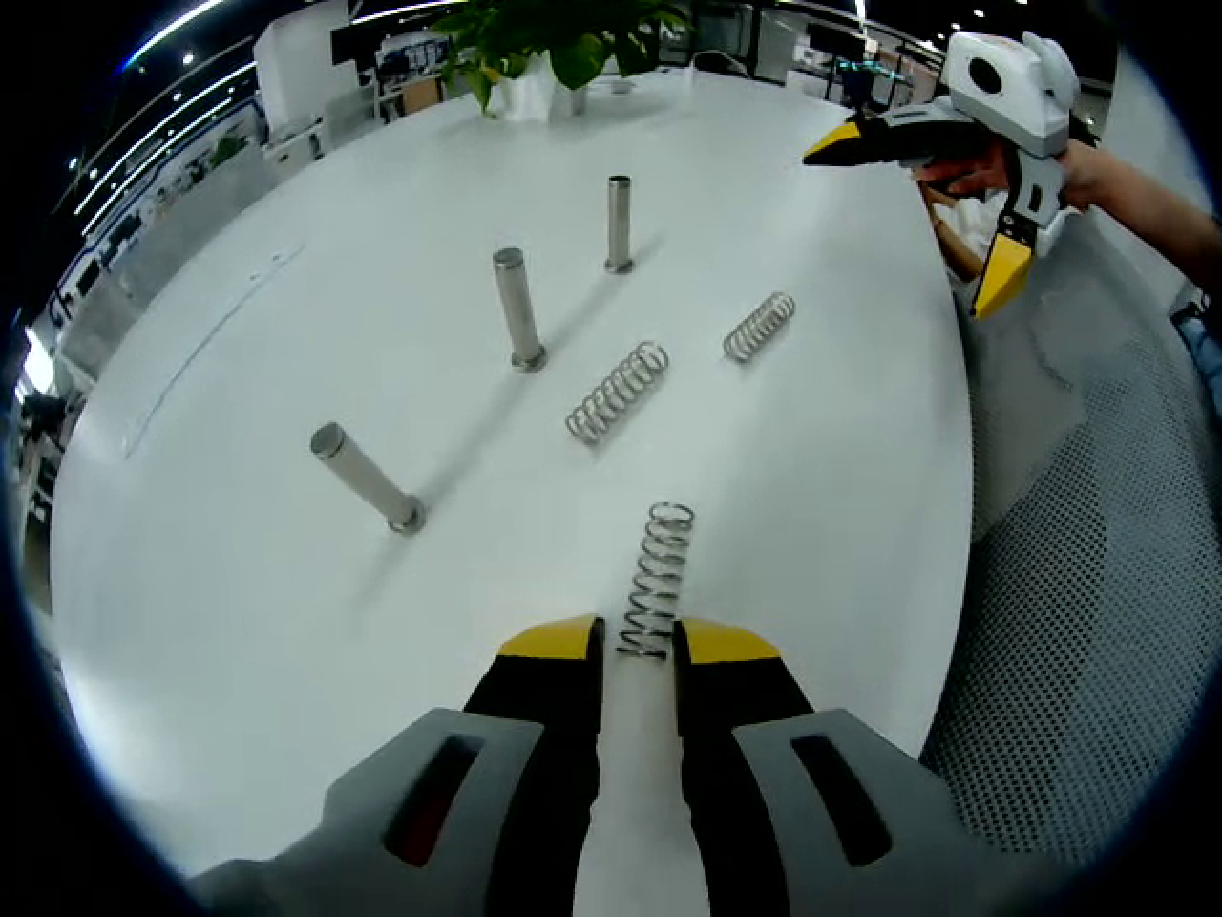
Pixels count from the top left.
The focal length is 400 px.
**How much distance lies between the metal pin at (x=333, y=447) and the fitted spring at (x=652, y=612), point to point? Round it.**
Roughly 0.11m in a straight line.

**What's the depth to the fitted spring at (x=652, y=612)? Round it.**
Maybe 0.13m.

